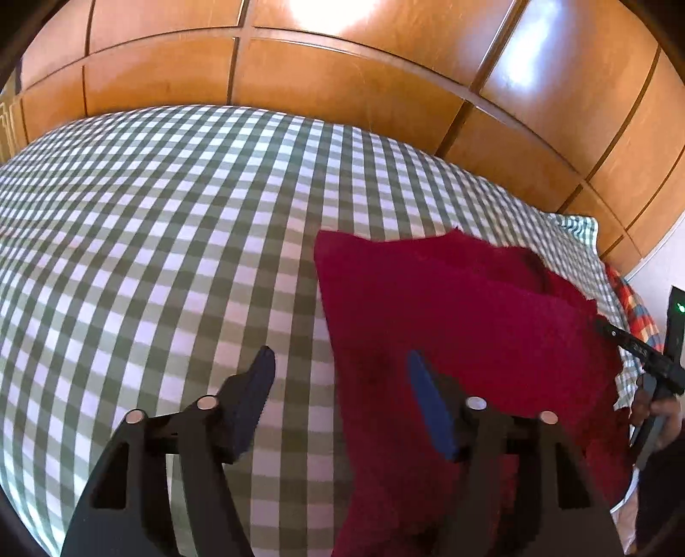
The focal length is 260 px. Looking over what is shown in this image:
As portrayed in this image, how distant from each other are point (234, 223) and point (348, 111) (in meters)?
0.327

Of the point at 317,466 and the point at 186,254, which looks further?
the point at 186,254

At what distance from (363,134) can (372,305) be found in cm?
30.0

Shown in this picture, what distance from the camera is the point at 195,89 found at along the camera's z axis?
31.6cm

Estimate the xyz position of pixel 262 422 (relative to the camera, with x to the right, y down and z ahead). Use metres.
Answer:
(-0.042, 0.075, 0.126)

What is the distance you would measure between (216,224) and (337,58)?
1.107 ft

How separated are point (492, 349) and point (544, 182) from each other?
527 mm

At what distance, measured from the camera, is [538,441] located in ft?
0.173

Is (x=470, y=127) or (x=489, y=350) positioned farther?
(x=470, y=127)

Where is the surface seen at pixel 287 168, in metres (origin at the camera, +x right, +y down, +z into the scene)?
(-0.054, -0.123, 0.253)

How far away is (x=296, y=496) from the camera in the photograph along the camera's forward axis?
0.345 feet

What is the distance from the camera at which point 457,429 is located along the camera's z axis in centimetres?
6.6

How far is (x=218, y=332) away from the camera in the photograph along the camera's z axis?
14.6 cm

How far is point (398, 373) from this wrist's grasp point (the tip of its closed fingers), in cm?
5.3

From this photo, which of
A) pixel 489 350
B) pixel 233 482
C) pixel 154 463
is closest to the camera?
pixel 154 463

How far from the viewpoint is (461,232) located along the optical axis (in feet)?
0.876

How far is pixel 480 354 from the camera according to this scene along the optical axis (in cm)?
18.3

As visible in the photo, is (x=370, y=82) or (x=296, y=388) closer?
(x=296, y=388)

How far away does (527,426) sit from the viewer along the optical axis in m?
0.064

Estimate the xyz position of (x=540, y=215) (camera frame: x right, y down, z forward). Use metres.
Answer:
(0.441, -0.152, 0.434)

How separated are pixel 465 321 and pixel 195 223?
23.1 cm

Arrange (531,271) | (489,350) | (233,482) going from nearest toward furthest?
1. (233,482)
2. (489,350)
3. (531,271)

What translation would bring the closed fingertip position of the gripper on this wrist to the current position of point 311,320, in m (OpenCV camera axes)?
(-0.017, -0.012, 0.039)

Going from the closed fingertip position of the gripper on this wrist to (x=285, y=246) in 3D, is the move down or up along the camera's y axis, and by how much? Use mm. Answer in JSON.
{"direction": "up", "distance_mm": 65}

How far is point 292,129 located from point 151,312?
0.948ft

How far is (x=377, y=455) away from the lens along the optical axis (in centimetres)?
12.8

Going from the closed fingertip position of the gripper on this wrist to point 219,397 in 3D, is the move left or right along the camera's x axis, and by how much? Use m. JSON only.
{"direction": "left", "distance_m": 0.040}
